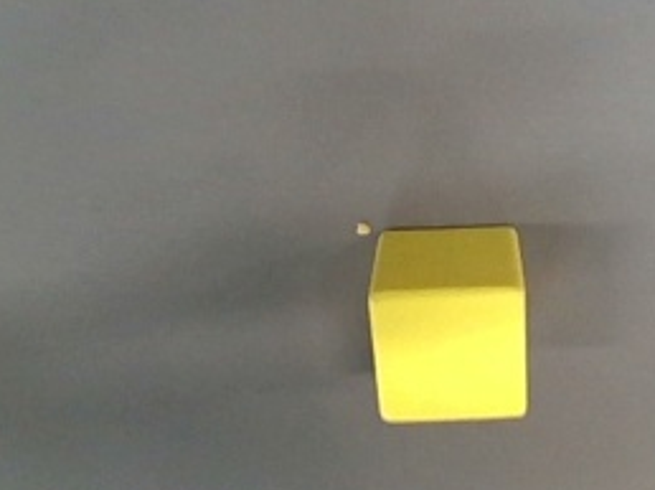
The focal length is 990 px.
| lens-to-surface at (138, 377) distance | 16 in. |
| far object the surface at (227, 308) vs the surface at (440, 354) | The surface at (227, 308). |
| measured depth of the yellow block @ (448, 323) | 12 in. |
| spatial distance the surface at (300, 443) to the yellow block @ (448, 323) | 5 in. |
